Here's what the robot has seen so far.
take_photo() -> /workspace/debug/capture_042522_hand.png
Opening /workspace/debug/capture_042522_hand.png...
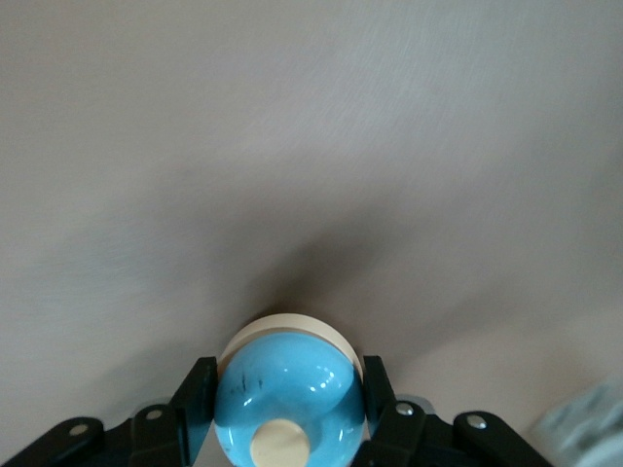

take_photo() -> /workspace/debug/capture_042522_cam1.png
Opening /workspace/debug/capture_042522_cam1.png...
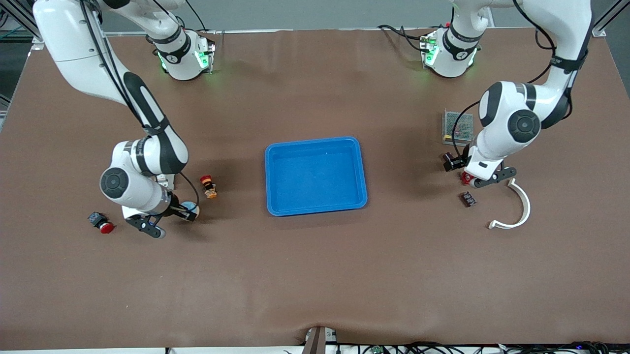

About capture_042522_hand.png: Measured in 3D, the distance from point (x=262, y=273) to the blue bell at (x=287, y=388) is 5.2 cm.
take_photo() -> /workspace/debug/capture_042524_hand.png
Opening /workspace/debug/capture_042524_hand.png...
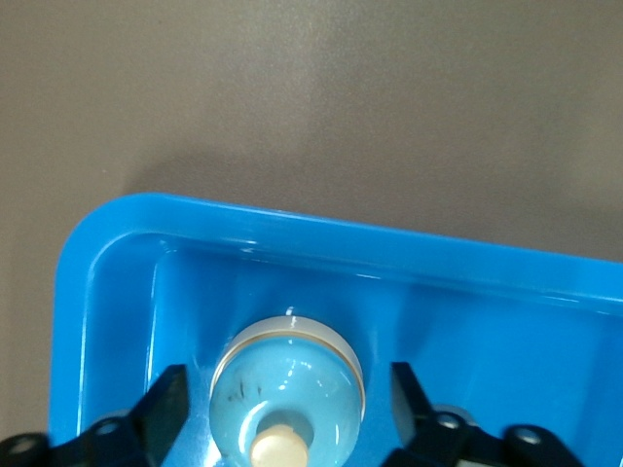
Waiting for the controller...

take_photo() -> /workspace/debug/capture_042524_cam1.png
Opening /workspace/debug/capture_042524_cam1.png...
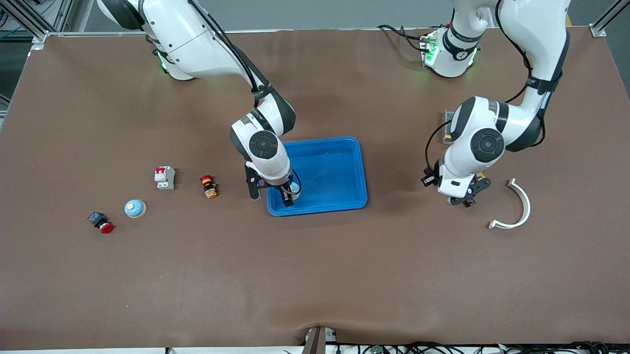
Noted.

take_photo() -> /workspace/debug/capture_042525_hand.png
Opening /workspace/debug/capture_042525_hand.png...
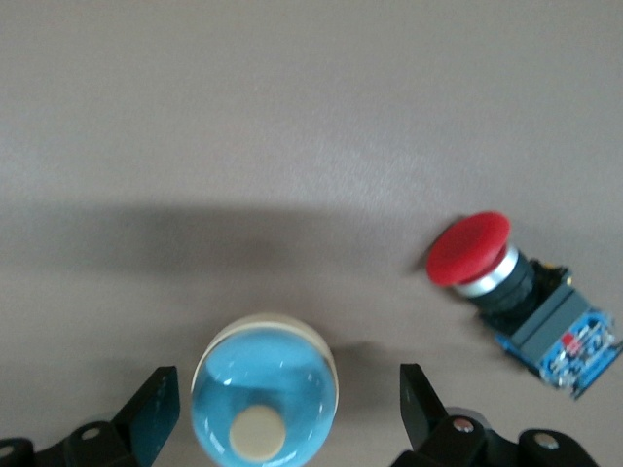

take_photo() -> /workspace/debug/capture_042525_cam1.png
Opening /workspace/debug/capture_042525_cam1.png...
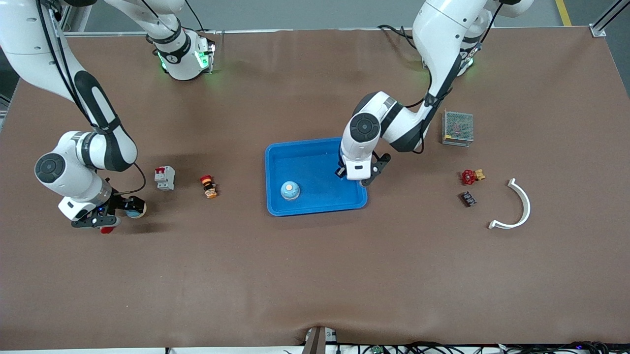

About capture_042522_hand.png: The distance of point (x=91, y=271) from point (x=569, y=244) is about 20.5 cm.
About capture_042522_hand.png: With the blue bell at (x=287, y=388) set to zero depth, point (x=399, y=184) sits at 2.8 cm.
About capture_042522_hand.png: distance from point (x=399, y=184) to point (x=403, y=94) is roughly 3.5 cm
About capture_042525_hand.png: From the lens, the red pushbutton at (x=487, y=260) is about 13.5 cm away.
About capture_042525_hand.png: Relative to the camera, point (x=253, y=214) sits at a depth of 16.4 cm.
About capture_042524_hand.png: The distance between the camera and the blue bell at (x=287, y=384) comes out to 12.9 cm.
